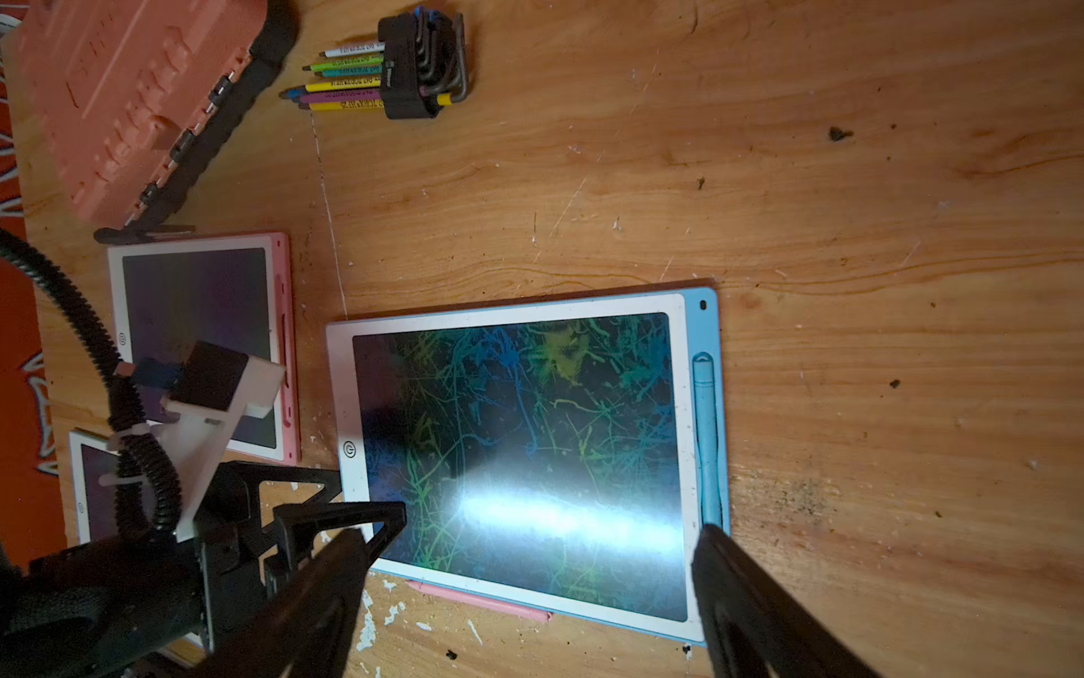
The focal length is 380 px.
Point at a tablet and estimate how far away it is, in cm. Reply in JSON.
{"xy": [514, 417], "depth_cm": 24.9}
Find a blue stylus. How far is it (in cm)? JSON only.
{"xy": [702, 361], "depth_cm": 20.2}
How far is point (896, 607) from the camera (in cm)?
18.1
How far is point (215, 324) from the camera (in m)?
0.364
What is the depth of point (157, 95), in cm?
28.6
